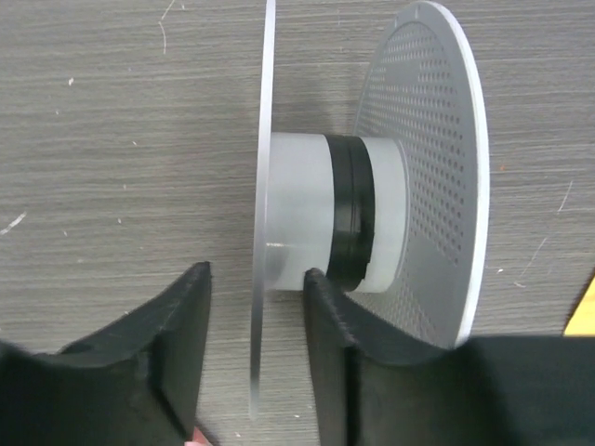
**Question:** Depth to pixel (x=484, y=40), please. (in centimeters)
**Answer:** 34.9 centimeters

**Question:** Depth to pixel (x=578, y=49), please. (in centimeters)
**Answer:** 35.4 centimeters

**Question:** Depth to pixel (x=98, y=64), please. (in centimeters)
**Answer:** 31.8 centimeters

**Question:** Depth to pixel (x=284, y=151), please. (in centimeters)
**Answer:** 17.8 centimeters

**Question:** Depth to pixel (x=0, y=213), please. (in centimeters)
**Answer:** 29.4 centimeters

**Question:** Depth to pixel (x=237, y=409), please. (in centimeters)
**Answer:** 29.0 centimeters

